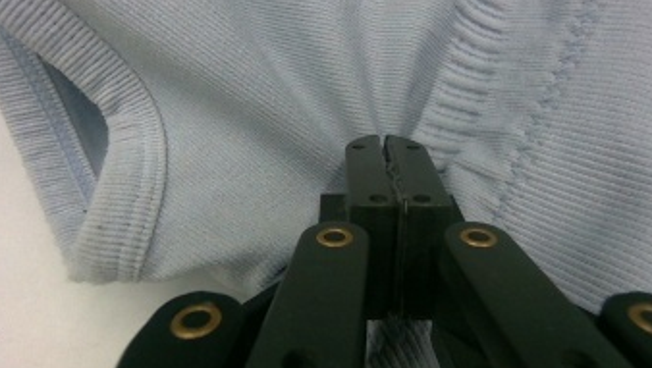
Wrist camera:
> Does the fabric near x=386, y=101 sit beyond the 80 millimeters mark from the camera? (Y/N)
Y.
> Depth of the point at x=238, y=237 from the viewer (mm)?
101
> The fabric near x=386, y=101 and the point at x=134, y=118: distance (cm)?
6.7
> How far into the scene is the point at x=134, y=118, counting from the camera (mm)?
105
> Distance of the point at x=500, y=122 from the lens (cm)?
12.3
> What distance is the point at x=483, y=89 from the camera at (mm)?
125
